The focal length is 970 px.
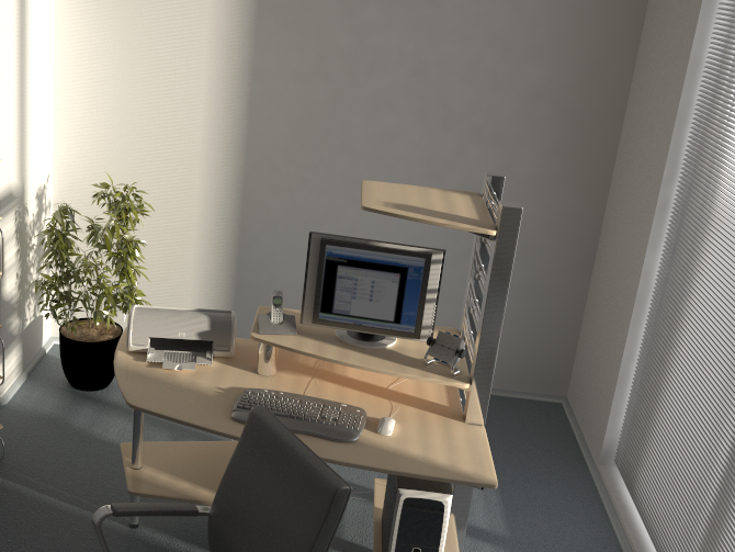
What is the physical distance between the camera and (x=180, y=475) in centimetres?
387

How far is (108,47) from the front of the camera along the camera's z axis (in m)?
5.02

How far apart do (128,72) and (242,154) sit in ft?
2.42

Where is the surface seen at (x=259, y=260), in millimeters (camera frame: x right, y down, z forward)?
(-604, -86, 5400)

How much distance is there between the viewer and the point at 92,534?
3.88 m

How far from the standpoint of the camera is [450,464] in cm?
332

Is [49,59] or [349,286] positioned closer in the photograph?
[349,286]

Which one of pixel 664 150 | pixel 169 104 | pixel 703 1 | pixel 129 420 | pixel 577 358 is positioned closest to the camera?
pixel 703 1

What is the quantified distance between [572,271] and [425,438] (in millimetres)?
2222

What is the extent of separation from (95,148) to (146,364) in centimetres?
188

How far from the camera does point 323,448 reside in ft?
10.9

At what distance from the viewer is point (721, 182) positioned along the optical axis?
3.94 m

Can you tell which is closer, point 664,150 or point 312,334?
point 312,334

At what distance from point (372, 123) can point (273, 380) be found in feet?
6.17

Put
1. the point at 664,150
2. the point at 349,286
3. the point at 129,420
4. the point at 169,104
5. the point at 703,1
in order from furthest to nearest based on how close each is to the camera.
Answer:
1. the point at 169,104
2. the point at 129,420
3. the point at 664,150
4. the point at 703,1
5. the point at 349,286

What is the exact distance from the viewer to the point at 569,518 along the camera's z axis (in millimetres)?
4490

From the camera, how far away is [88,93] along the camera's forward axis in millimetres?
5100

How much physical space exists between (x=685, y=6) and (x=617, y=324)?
4.94 feet

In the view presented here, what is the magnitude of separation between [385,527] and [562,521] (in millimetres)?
1061

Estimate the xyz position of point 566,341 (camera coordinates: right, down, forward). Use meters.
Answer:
(1.11, 0.37, 5.55)

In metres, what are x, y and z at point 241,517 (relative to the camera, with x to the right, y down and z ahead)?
(-0.36, 0.69, 2.76)

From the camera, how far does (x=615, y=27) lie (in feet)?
16.4

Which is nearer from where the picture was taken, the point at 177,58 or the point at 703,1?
the point at 703,1
